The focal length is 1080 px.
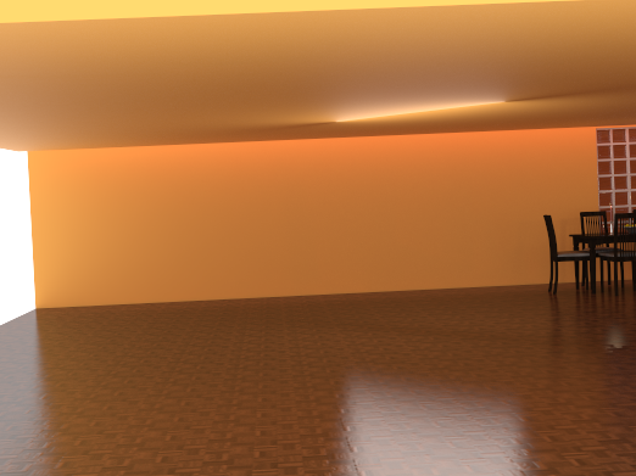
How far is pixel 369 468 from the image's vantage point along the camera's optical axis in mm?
4339

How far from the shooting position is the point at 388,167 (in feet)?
39.5

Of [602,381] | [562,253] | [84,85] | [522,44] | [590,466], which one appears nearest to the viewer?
[590,466]

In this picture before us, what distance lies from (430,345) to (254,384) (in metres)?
1.76

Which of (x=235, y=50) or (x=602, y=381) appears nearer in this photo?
(x=235, y=50)

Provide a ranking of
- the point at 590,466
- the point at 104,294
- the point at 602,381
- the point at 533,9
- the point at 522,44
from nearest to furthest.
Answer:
the point at 533,9
the point at 590,466
the point at 522,44
the point at 602,381
the point at 104,294

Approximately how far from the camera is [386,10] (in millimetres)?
3640

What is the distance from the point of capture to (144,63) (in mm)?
4737

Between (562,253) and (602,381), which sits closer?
(602,381)

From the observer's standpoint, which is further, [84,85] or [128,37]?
[84,85]

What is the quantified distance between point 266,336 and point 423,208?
13.0 ft

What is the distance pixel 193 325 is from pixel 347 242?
2933mm

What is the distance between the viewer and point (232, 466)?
4457 millimetres

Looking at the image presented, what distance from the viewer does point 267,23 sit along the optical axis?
3.80 metres

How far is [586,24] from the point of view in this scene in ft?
13.7

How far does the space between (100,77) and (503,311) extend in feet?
17.8

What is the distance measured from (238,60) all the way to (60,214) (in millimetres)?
7567

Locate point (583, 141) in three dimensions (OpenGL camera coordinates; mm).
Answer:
(2967, 1078, -12111)

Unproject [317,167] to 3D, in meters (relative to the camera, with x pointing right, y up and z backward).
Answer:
(-0.01, 0.79, -11.99)

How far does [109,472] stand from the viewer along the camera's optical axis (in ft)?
14.6

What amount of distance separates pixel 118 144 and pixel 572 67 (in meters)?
6.18

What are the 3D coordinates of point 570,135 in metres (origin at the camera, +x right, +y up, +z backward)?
(2.83, 1.15, -12.11)

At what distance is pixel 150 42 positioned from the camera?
4.10m
